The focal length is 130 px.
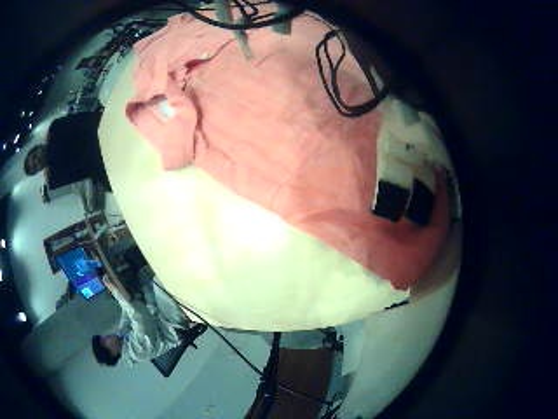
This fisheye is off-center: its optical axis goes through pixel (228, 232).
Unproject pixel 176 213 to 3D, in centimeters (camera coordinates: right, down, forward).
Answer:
(-7.7, -2.8, 18.9)

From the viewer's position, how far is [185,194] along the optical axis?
16.6 cm

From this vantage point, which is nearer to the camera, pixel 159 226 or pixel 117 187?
pixel 159 226

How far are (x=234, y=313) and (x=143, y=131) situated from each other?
0.346 meters

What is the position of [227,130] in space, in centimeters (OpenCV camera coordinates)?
(0.0, -9.6, 10.3)

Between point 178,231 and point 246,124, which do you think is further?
point 178,231

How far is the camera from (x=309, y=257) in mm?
121

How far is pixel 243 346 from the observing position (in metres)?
1.315

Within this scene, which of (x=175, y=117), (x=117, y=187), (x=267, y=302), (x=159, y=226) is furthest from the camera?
(x=117, y=187)

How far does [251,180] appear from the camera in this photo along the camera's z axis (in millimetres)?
112

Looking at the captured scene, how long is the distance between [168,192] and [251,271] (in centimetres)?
16.4

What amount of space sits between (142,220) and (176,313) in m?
0.954

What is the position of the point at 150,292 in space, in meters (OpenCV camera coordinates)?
(-0.731, 0.570, 1.055)

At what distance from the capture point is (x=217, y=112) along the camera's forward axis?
0.095 m

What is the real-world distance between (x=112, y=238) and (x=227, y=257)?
3121 mm

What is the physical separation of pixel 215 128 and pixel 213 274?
197mm

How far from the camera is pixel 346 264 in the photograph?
0.339 feet

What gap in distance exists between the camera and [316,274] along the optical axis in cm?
12.3

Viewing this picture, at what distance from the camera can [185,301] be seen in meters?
0.303

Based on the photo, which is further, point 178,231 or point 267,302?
point 178,231

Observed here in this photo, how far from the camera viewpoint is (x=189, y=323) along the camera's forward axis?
38.27 inches

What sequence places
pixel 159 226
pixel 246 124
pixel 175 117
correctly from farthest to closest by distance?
1. pixel 159 226
2. pixel 175 117
3. pixel 246 124
